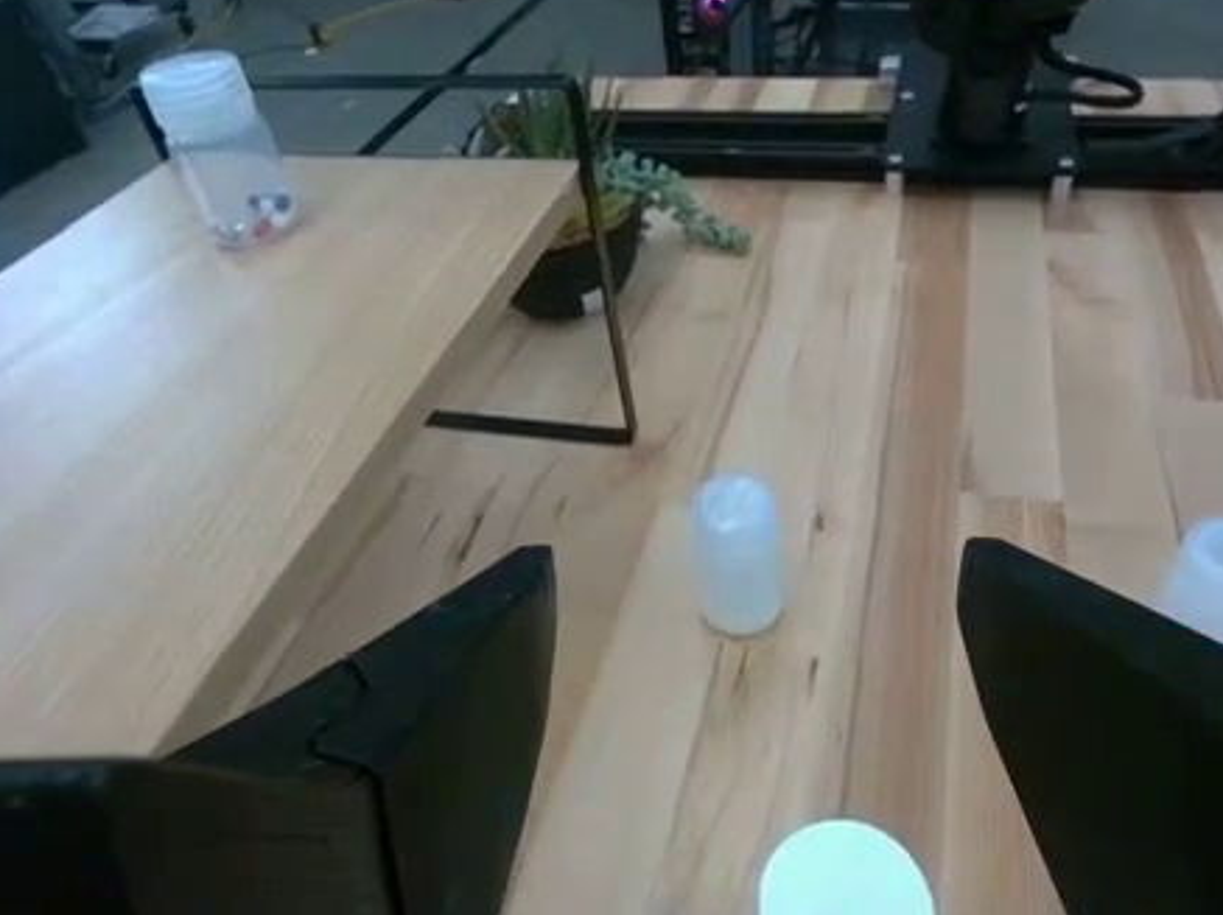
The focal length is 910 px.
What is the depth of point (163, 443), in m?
0.250
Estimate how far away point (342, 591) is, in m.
0.401
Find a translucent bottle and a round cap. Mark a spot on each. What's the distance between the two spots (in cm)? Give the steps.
Translucent bottle: at (194, 82), depth ≈ 30.3 cm
Round cap: at (840, 874), depth ≈ 20.6 cm
Gap across the image ≈ 29.6 cm
Depth gap = 30.3 - 20.6 = 9.7 cm
Total distance = sqrt(gap across the image^2 + depth gap^2) = sqrt(29.6^2 + 9.7^2) = 31.1 cm
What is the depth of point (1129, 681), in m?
0.072
